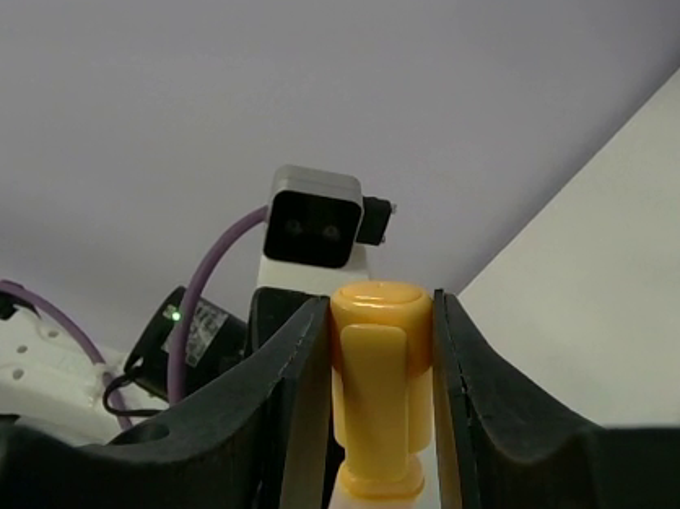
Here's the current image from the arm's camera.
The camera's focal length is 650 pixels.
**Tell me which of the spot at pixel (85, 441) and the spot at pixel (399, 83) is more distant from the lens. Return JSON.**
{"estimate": "spot at pixel (399, 83)"}

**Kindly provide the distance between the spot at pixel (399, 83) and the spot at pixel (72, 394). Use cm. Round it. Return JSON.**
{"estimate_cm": 47}

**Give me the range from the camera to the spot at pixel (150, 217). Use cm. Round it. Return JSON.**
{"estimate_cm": 73}

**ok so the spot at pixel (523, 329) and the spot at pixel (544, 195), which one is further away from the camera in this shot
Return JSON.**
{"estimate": "spot at pixel (544, 195)"}

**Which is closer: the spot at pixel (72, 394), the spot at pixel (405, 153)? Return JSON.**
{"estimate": "spot at pixel (72, 394)"}

